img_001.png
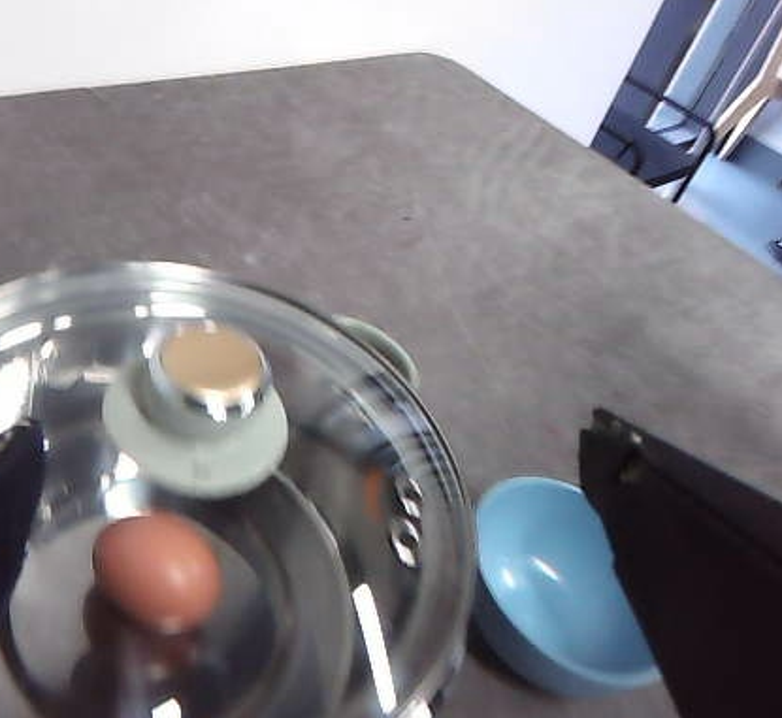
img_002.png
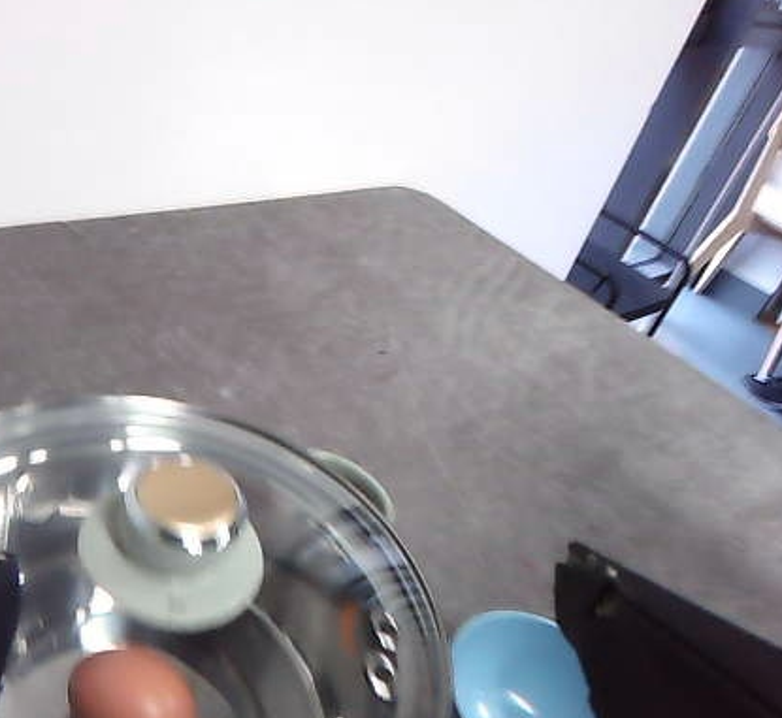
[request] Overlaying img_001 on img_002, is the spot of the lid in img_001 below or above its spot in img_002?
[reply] above
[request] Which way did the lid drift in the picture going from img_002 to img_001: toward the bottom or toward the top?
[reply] toward the top
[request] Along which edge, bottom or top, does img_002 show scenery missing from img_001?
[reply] top
